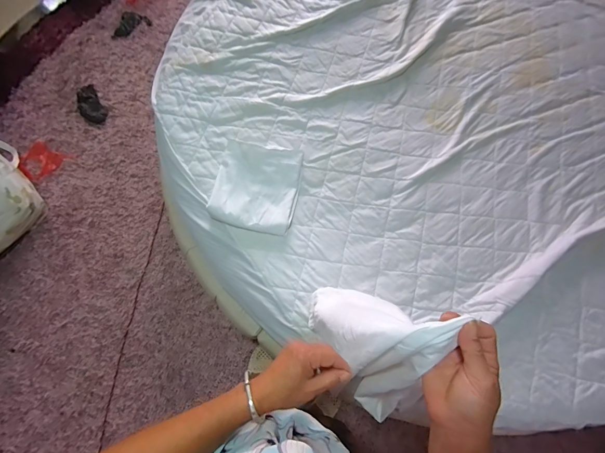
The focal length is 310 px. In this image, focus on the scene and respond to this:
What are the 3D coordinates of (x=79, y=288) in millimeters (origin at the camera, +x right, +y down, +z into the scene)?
(-961, 265, 1316)

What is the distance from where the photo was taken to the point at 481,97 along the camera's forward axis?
3.436ft

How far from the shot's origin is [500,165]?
3.200 ft

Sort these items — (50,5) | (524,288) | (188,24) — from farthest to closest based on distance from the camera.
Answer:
(50,5), (188,24), (524,288)

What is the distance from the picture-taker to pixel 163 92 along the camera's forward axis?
1.001m

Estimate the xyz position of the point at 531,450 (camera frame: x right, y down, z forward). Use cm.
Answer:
(85.8, 83.9, 114.3)

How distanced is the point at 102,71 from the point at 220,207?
131.3 centimetres

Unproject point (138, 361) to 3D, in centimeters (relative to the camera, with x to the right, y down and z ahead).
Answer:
(-65.7, 54.3, 122.5)

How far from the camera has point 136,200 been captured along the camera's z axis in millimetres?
1441

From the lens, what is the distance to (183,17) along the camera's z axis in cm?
110.3

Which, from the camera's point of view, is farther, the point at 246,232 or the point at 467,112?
the point at 467,112

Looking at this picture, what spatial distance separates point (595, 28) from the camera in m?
1.171

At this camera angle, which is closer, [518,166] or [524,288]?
[524,288]

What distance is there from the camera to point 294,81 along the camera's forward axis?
1043 mm

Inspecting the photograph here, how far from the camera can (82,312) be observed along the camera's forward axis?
50.71 inches

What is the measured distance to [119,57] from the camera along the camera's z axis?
1.577 meters

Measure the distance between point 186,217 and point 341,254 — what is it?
1.638ft

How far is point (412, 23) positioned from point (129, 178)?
4.520 ft

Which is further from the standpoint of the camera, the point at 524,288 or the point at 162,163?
the point at 162,163

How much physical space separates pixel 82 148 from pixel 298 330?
1.427 m

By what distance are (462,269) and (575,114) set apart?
71.8 cm

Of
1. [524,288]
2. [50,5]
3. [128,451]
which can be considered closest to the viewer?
[128,451]

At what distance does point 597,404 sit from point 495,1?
136.1 centimetres
